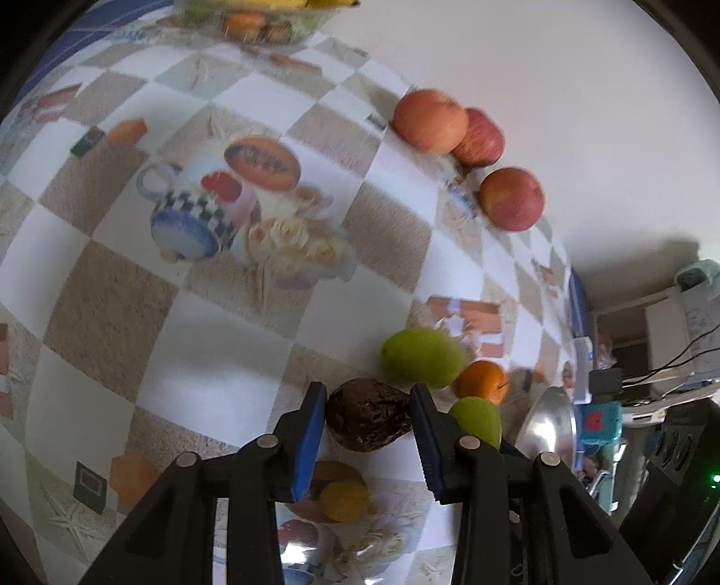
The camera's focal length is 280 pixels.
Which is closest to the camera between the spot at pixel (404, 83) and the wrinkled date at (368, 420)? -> The wrinkled date at (368, 420)
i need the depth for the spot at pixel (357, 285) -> 167 mm
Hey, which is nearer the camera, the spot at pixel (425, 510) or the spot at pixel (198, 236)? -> The spot at pixel (198, 236)
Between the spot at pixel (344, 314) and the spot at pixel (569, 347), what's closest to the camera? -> The spot at pixel (344, 314)
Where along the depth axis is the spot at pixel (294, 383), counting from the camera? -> 137 mm
